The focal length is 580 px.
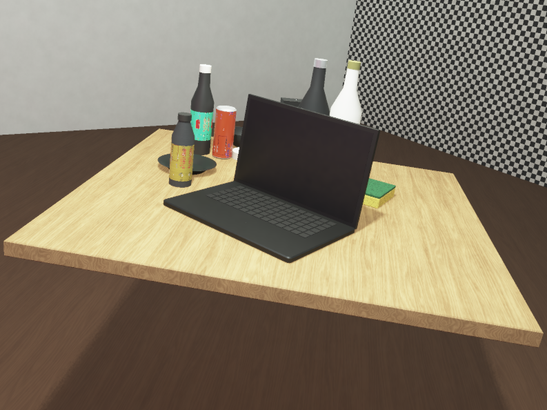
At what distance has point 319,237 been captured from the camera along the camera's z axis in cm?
111.3

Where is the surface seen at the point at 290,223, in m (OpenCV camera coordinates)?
(0.033, 0.037, 1.152)

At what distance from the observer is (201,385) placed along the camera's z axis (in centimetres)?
178.4

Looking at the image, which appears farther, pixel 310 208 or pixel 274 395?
pixel 274 395

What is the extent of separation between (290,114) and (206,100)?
0.347 metres

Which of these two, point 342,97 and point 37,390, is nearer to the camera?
point 342,97

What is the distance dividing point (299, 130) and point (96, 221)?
1.477 feet

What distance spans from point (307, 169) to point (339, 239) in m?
0.180

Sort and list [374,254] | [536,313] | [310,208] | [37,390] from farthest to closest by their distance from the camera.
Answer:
[536,313], [37,390], [310,208], [374,254]

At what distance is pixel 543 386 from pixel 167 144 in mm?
1502

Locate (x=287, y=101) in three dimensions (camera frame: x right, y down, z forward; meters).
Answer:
(0.036, -0.270, 1.516)

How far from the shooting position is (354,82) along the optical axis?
1376 millimetres

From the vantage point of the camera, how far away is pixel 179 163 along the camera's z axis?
1.284 meters

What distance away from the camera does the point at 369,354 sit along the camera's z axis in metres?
2.048

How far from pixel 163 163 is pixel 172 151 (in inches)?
5.23

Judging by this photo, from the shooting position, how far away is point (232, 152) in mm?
1561

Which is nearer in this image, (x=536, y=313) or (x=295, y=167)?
(x=295, y=167)

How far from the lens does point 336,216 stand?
1.198 m

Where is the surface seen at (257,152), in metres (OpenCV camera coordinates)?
(-0.035, -0.116, 1.305)

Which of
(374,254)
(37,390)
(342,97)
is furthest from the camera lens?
(37,390)

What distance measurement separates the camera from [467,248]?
3.870ft

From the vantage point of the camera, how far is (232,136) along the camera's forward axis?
1.532 m

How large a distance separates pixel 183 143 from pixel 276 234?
1.060 feet
